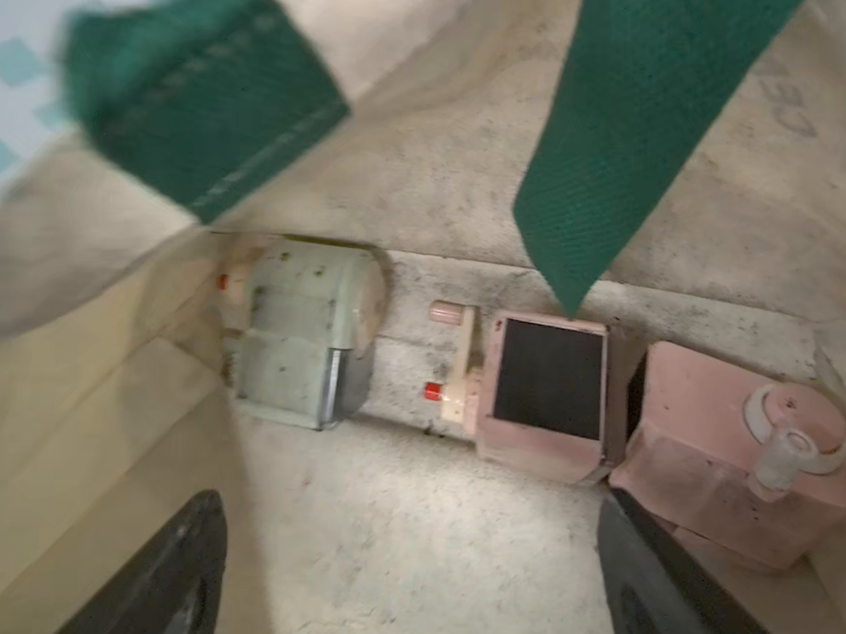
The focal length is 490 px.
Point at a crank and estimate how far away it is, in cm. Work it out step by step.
Position in the image: (738, 455)
Endpoints: (713, 545), (766, 377)
Apparent size = sqrt((766 - 713)^2 + (545 - 377)^2) = 176 px
Real size: about 7.2 cm
Depth = focal length * real size / apparent size = 490 * 7.2 / 176 = 20.0 cm
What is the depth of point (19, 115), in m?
0.377
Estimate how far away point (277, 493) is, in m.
0.254
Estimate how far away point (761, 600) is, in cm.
19.6
